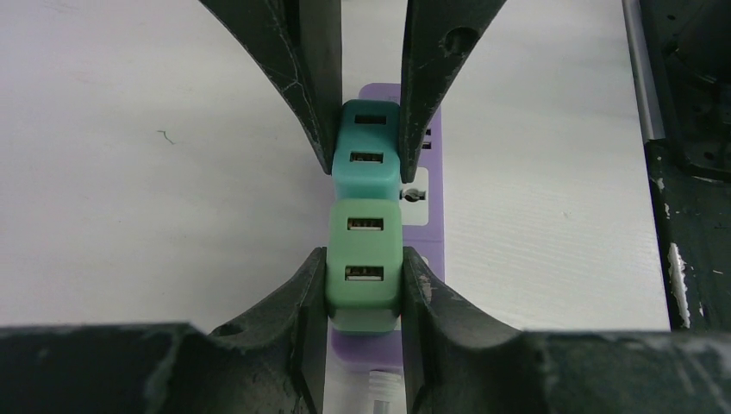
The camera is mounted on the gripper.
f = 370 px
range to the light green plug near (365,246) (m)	0.124
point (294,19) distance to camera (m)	0.092
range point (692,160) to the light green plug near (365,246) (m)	0.230
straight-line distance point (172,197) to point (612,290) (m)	0.253
